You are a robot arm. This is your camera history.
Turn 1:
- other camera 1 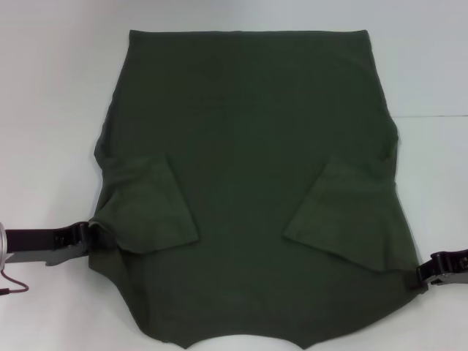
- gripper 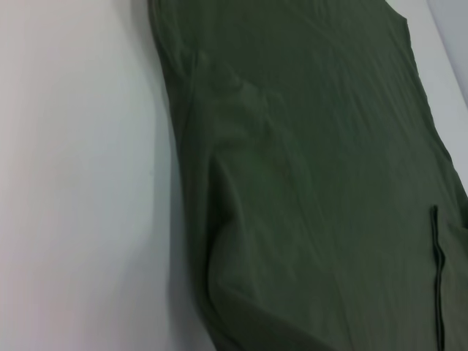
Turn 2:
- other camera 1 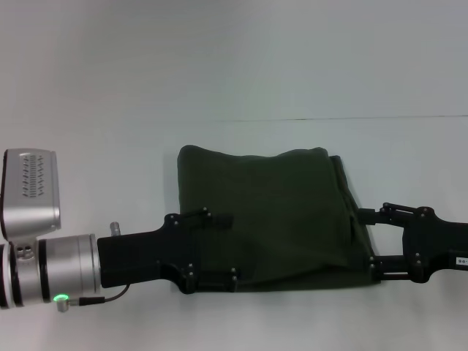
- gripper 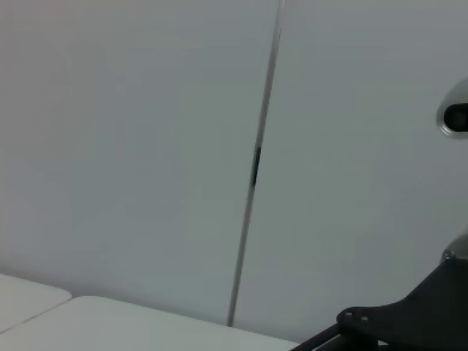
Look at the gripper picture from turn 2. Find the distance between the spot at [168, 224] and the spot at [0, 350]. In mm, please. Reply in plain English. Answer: Approximately 238 mm.
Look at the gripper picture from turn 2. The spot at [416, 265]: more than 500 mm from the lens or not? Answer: yes
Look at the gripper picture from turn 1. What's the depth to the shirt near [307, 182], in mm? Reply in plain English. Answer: It's roughly 311 mm from the lens.
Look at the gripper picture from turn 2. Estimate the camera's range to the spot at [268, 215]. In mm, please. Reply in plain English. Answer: Roughly 760 mm.
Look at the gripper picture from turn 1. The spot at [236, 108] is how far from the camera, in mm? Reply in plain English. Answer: 276 mm.
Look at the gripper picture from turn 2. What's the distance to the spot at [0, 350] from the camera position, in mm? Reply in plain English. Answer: It's roughly 612 mm from the lens.
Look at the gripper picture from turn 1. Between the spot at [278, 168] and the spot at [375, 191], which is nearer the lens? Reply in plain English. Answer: The spot at [278, 168], it seems.
